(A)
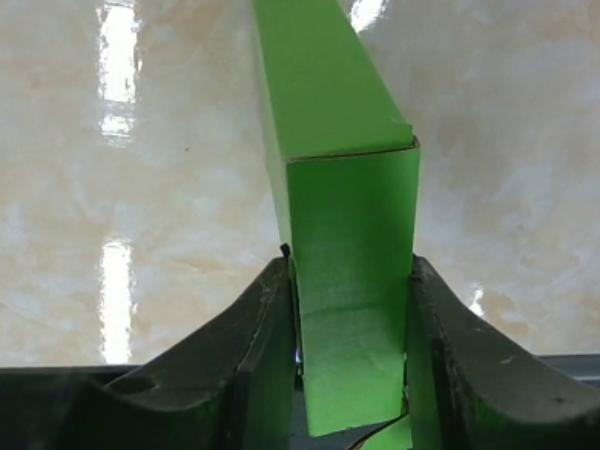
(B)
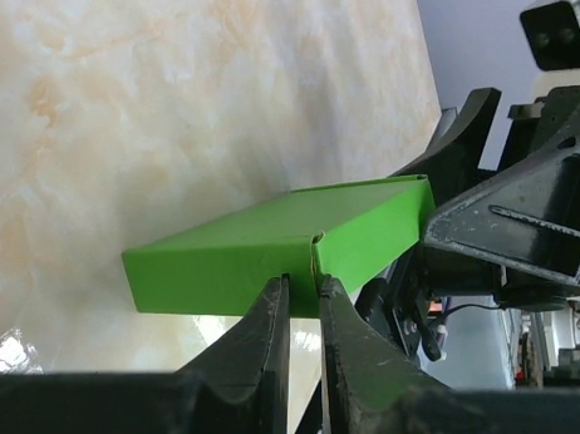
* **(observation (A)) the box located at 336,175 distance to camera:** 107 mm
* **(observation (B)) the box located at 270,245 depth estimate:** 150 mm
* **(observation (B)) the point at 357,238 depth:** 167 mm
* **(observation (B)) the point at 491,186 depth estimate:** 221 mm
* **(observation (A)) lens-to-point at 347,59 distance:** 135 mm
